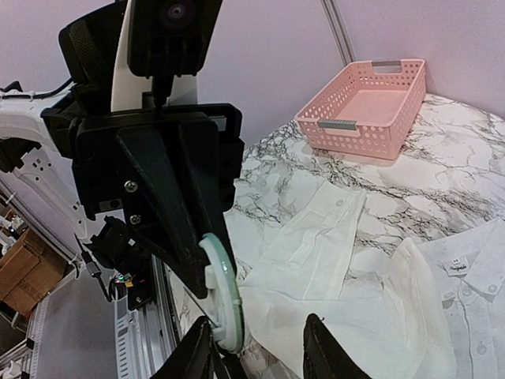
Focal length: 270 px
If every pixel's y were replaced by height minus y, which side would the collar land on, right or left?
A: left
B: right
Answer:
B: right
If this photo were mirrored left to right, would the collar end up on the left half?
A: yes
B: no
Answer:
A: yes
